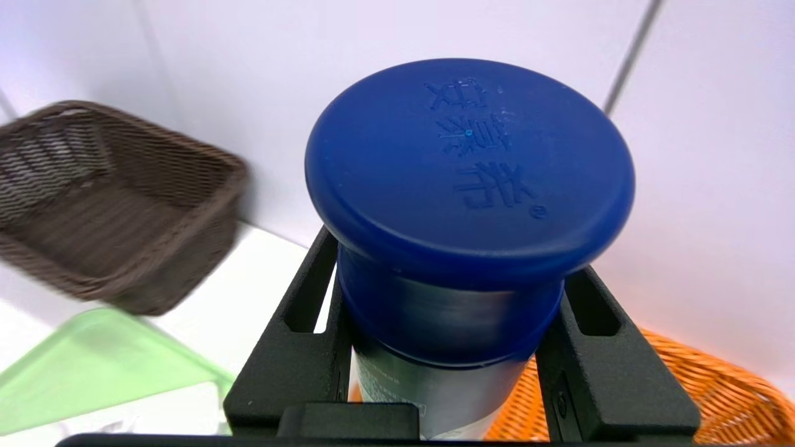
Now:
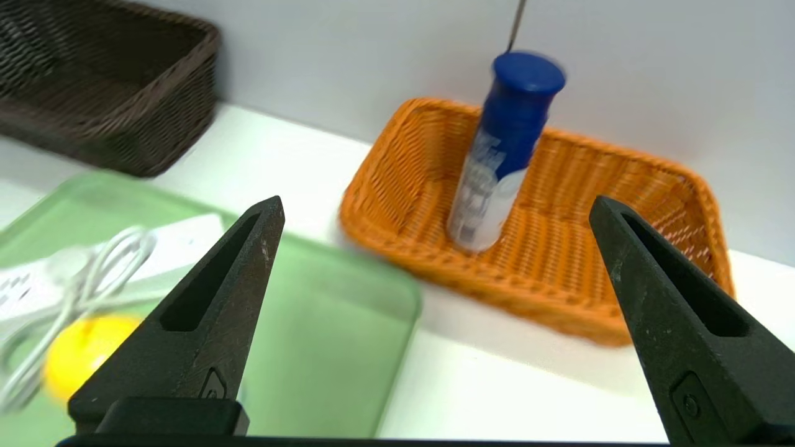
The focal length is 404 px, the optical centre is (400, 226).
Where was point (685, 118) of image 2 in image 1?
[764, 331]
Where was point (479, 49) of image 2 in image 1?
hidden
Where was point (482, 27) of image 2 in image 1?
hidden
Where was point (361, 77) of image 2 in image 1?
hidden
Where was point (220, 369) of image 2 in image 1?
on the gripper
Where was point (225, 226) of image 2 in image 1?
[222, 388]
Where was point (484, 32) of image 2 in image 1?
hidden
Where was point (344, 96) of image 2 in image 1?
hidden
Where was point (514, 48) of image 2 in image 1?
hidden
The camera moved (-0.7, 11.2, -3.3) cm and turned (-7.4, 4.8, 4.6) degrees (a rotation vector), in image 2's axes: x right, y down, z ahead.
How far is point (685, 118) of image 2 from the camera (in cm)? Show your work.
Same point in image 1: (764, 331)
Lens distortion: small
Without the rotation = (764, 331) rotated by (7.4, -4.8, -4.6) degrees = (705, 246)
Shift in y = 246 - 118 = 128 px
Pixels from centre = 246 - 226 = 20 px
Depth = (focal length × move down - pixels from centre × move ahead) / shift = (404 × 11.2 - 20 × (-3.3)) / 128 = (4524.8 - (-66)) / 128 = 4590.8 / 128 = 35.9 cm
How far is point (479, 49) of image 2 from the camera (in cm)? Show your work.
Same point in image 1: hidden, so can't triangulate
Depth by eye ≈ 37.0 cm
